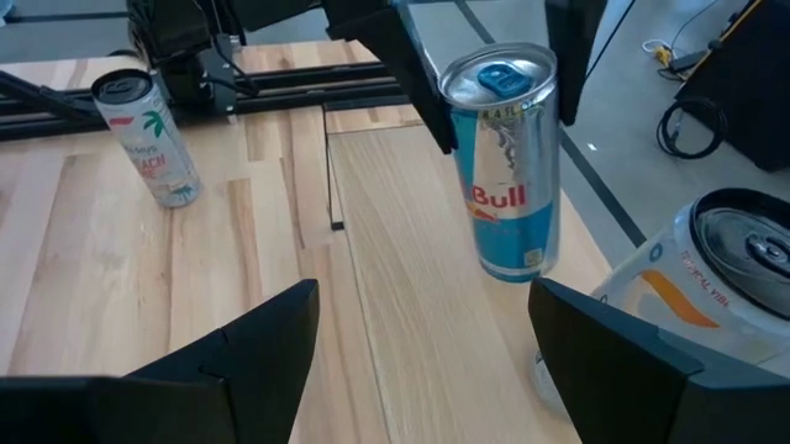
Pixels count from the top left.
In gripper-forward terms, how far away is the slim silver-and-blue can from the tips?
(A) 9.0 cm
(B) 6.1 cm
-> A
how far is the slim silver-and-blue can off the gripper centerline, left or right?
(A) right by 4.4 cm
(B) left by 4.4 cm
-> A
how far is the slim silver-and-blue can off the gripper line vertically in the hand cam
Answer in cm.
-> Up by 1.5 cm.
